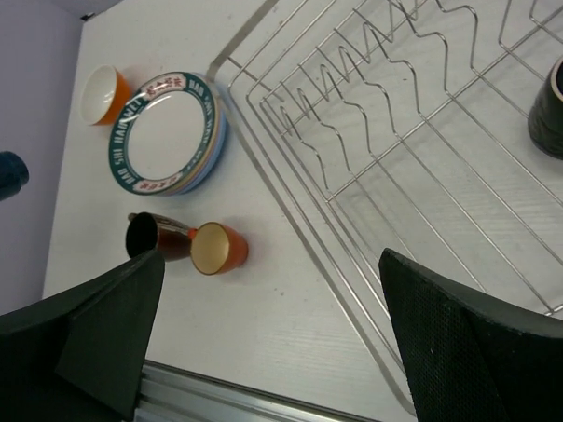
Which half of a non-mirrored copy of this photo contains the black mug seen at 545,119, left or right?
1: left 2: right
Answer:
2
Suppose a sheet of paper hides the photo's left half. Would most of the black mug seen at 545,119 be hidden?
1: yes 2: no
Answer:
2
